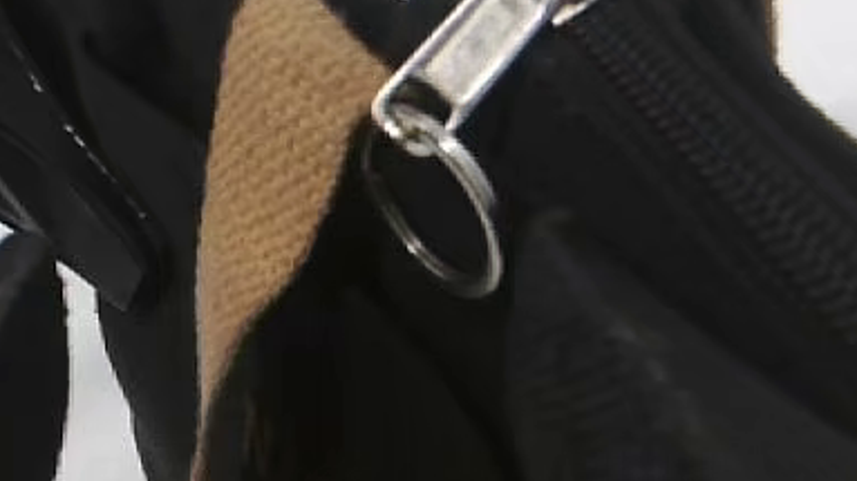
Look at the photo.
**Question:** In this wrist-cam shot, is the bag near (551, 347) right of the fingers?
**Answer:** yes

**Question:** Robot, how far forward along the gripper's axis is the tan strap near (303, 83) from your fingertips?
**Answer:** 1.3 cm

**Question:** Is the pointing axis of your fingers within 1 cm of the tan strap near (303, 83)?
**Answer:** no

